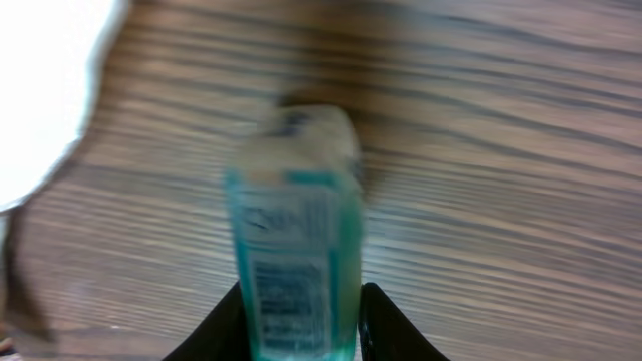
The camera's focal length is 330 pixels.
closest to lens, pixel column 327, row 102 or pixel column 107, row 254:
pixel column 327, row 102
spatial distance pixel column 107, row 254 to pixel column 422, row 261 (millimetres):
131
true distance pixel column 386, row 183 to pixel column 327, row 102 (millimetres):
34
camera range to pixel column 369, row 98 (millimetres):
100
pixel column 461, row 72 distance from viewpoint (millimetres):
95
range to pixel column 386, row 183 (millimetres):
112
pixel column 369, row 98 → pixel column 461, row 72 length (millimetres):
28
